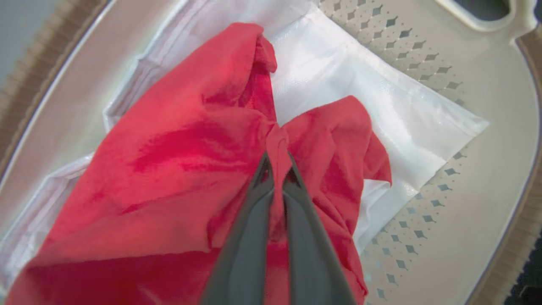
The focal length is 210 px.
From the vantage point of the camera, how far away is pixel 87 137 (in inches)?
4.27

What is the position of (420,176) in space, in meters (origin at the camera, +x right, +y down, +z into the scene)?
(0.119, 0.025, 0.161)

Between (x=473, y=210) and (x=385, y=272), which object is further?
(x=385, y=272)

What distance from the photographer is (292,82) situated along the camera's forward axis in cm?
17.5

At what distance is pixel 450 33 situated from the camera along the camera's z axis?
11.8cm

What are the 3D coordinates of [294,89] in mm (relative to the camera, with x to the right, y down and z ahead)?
(20, -48, 176)

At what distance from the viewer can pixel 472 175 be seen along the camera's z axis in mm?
131

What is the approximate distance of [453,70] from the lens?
5.23 inches

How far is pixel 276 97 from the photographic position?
17.6 cm

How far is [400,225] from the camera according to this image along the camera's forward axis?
0.162 m

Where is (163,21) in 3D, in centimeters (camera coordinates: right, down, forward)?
(-6.1, -7.0, 11.3)

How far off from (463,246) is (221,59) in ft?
0.582

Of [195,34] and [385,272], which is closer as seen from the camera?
[195,34]

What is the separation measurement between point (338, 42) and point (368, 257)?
0.183 metres

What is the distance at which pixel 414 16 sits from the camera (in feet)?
0.404

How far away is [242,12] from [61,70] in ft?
0.353

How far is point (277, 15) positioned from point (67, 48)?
0.122 meters

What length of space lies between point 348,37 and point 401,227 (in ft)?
0.520

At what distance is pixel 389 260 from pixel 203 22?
0.216 metres

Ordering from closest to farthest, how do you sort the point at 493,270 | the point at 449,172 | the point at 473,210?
the point at 493,270
the point at 473,210
the point at 449,172

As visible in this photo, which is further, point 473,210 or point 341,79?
point 341,79

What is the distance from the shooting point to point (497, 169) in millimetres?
119

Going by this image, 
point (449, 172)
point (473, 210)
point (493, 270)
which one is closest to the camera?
point (493, 270)
